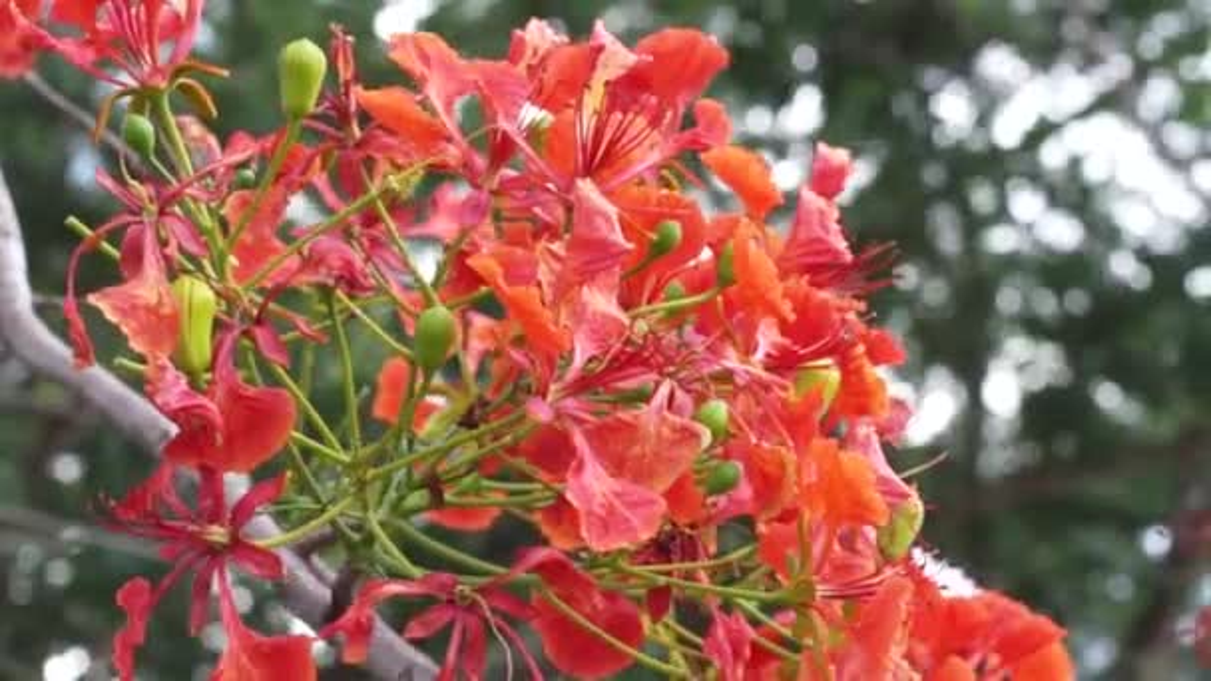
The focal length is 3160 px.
The red flower at (x=222, y=415) has a width of 40 millimetres.
The longest visible dimension of the green seed pod at (x=196, y=323) is 27 millimetres.
